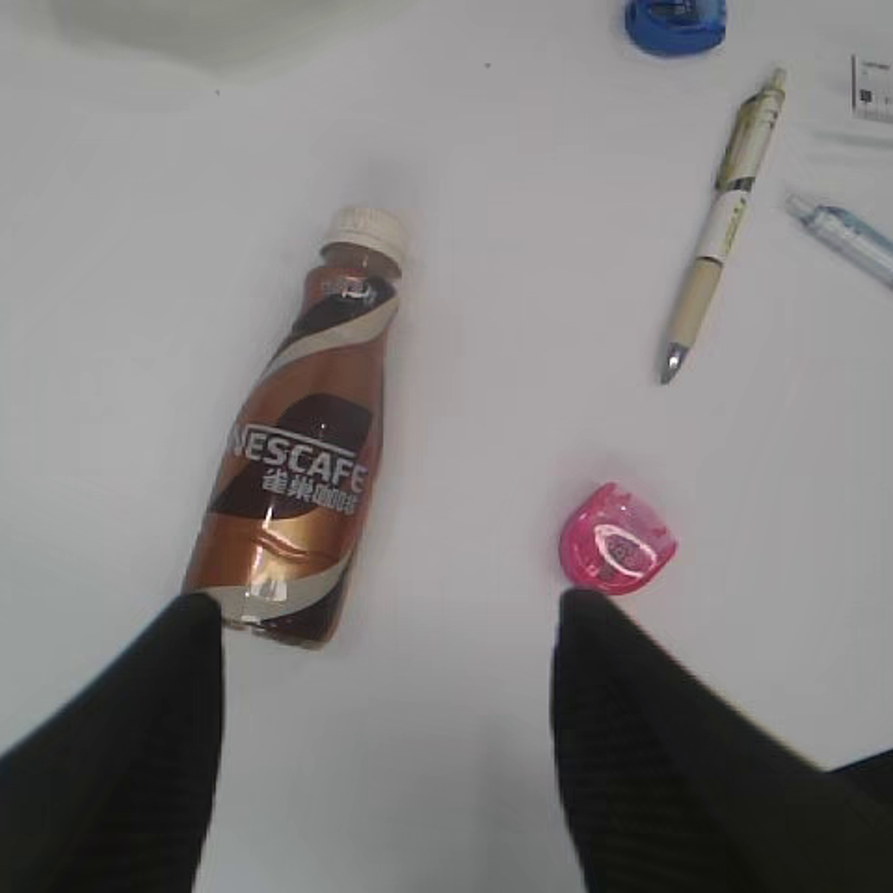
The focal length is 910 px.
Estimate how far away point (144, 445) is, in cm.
37.0
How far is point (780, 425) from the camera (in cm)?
37.0
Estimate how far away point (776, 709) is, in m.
0.349
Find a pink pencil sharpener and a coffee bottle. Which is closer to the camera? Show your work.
Pink pencil sharpener: pixel (622, 544), depth ≈ 34.5 cm
Coffee bottle: pixel (309, 438), depth ≈ 31.3 cm
Depths: 31.3 < 34.5
Answer: coffee bottle
